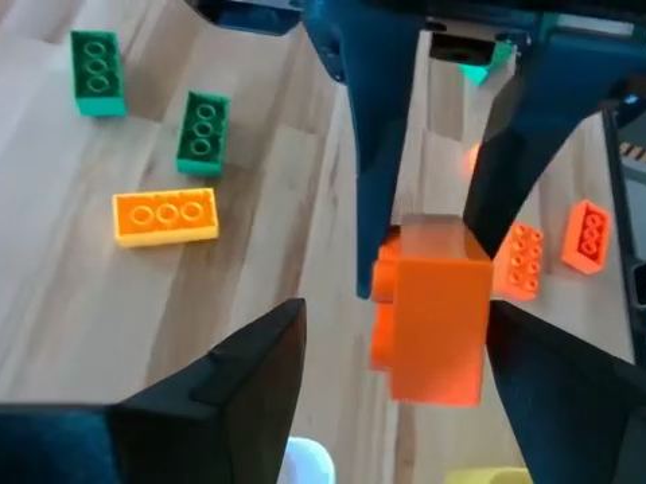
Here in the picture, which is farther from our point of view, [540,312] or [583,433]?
[540,312]

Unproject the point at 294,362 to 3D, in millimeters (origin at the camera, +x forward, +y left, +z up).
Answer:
(93, 6, -26)

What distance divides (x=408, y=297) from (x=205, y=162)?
280mm

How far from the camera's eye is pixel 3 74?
0.351 metres

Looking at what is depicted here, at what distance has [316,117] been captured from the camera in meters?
0.402

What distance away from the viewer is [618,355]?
37.6cm

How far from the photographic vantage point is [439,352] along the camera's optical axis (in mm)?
96

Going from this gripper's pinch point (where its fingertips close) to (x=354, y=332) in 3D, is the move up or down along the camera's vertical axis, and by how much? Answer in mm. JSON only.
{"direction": "down", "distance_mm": 50}

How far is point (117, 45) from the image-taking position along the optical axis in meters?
0.355

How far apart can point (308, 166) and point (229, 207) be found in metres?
0.078

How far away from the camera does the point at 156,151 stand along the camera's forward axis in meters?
0.356

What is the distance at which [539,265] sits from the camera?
0.370 meters

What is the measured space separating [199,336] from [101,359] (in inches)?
2.40

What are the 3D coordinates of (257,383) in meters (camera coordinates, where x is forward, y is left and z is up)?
(0.072, 0.010, -0.023)

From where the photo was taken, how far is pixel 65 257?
31.2 centimetres

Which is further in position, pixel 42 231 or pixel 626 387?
pixel 42 231

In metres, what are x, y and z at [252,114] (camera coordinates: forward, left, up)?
(0.387, 0.060, 0.111)

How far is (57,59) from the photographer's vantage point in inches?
14.39

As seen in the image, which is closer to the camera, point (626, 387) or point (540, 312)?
point (626, 387)

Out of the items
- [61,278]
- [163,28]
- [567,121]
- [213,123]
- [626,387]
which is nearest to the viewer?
[626,387]

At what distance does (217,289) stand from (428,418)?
0.608 ft

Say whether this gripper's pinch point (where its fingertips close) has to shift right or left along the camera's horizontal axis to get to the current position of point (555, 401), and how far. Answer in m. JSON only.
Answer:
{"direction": "right", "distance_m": 0.020}

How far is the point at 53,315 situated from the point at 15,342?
2.4 cm

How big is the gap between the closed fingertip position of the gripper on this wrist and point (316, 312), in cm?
23.1

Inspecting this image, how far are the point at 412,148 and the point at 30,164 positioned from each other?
307 millimetres

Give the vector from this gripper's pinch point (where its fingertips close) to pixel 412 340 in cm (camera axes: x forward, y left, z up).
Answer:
(-1.2, 0.0, -0.2)

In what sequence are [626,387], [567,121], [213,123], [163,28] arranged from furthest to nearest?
[163,28] > [213,123] > [567,121] > [626,387]
